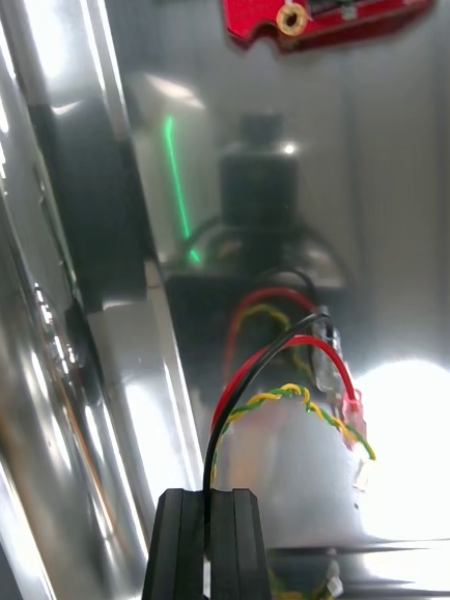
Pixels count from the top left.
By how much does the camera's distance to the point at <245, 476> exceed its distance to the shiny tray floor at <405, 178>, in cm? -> 3.2 cm
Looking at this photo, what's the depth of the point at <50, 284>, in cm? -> 12.1 cm
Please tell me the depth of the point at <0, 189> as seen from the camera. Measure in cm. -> 10.9 cm
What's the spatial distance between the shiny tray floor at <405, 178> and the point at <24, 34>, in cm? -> 10.6 cm
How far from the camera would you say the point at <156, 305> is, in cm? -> 12.3 cm
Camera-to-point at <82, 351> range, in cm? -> 12.8 cm
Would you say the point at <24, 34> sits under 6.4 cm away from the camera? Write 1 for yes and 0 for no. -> 0
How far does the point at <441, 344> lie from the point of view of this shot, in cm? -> 11.9 cm
